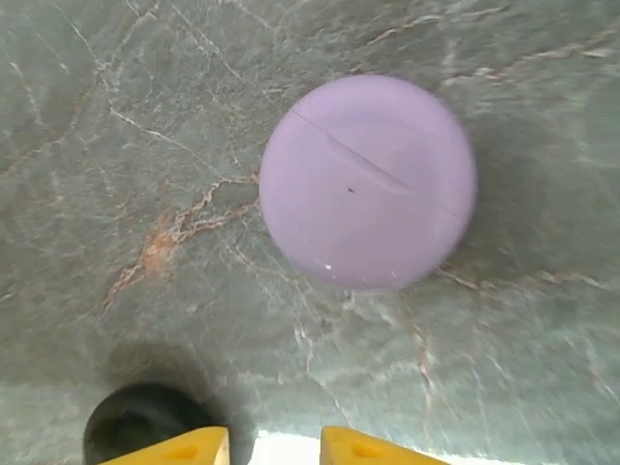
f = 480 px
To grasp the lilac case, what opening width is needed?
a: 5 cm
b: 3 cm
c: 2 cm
a
